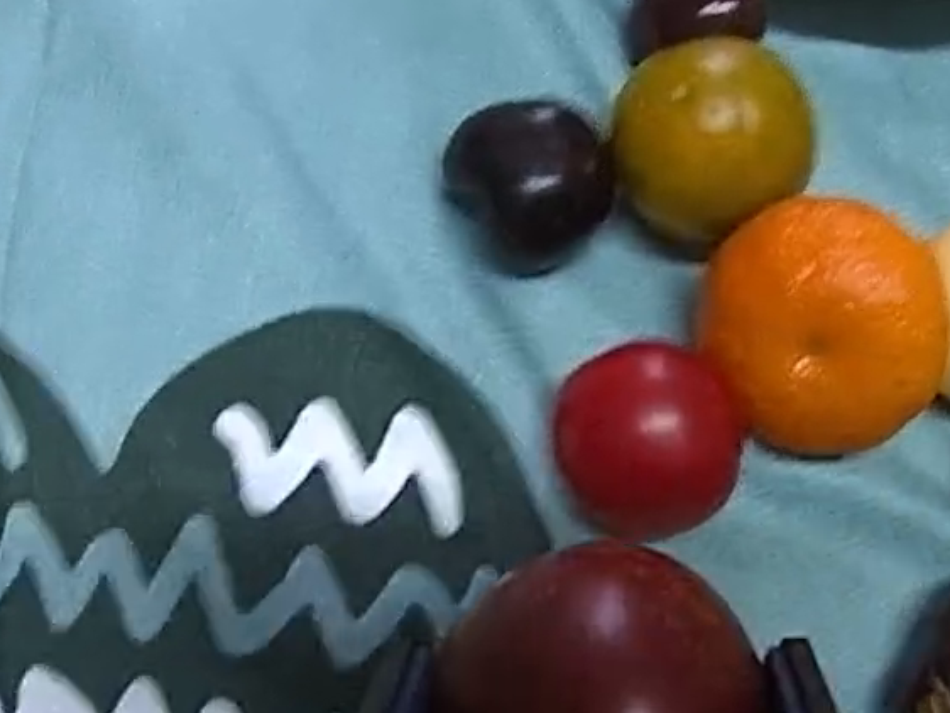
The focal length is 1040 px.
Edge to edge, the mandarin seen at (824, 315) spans 4.2 cm.
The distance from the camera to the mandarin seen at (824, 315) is 16.4 cm.
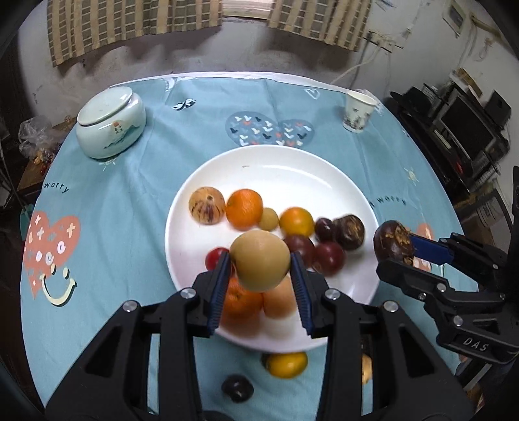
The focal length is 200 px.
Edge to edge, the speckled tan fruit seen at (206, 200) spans 4.0 cm.
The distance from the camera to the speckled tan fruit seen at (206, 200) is 20.5 cm.
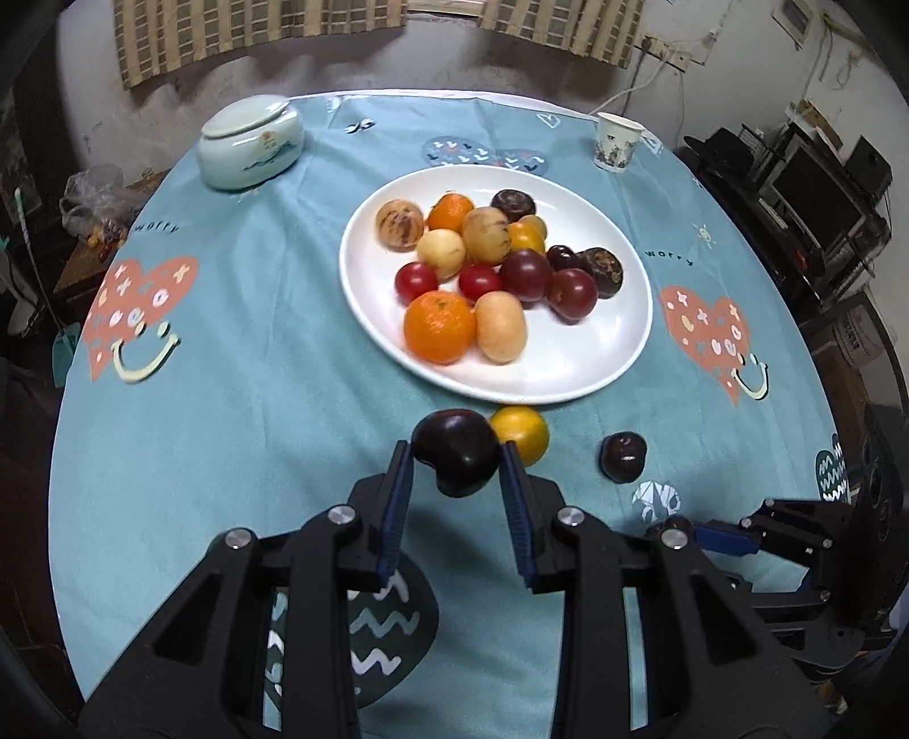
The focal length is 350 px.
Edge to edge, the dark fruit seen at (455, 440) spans 2.4 cm.
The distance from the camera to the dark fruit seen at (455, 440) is 11.2 cm.
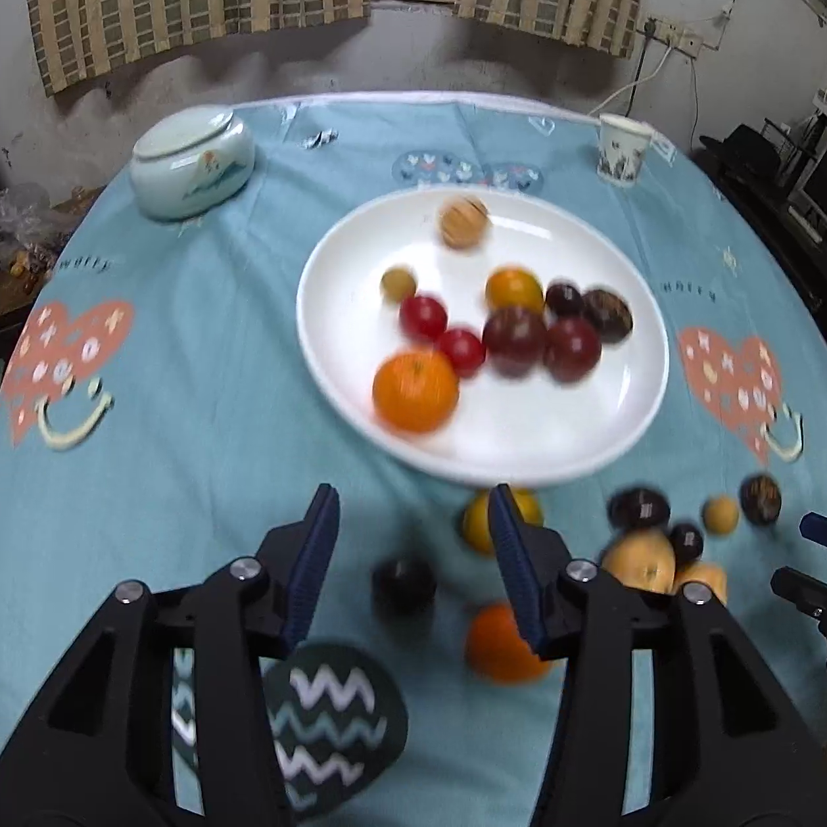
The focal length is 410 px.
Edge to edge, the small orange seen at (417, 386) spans 4.4 cm.
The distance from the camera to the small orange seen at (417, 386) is 20.2 cm.
